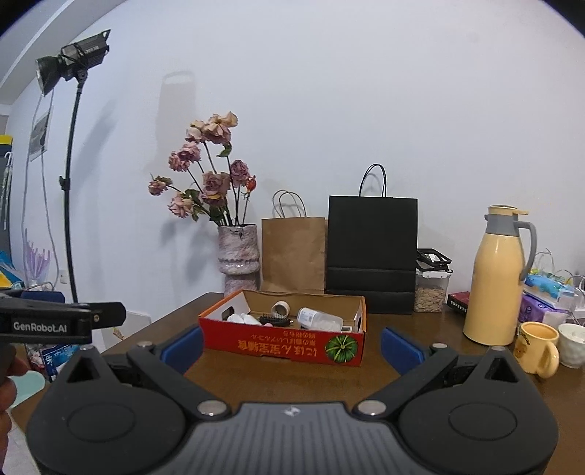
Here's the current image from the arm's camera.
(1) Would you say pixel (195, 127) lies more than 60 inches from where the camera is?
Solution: no
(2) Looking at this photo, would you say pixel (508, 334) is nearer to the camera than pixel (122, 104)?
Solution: yes
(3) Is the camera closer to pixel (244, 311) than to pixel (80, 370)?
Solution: no
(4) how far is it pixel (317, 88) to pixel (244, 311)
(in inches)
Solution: 29.3 inches
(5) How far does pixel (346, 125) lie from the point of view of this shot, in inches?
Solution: 30.5 inches
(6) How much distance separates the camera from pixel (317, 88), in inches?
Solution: 30.3 inches
